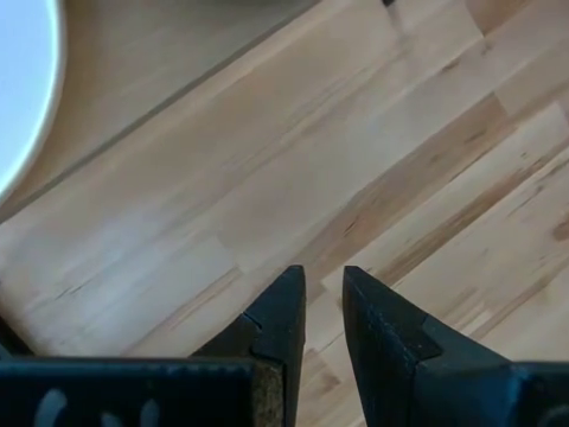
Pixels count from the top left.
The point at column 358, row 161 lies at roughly 13.2in from the camera.
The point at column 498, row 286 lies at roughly 14.2in from the camera.
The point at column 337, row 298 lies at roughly 13.4in from the camera.
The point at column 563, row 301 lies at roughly 14.6in from the camera.
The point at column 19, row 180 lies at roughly 6.2in from the camera.
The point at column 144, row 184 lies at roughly 12.3in from the camera.
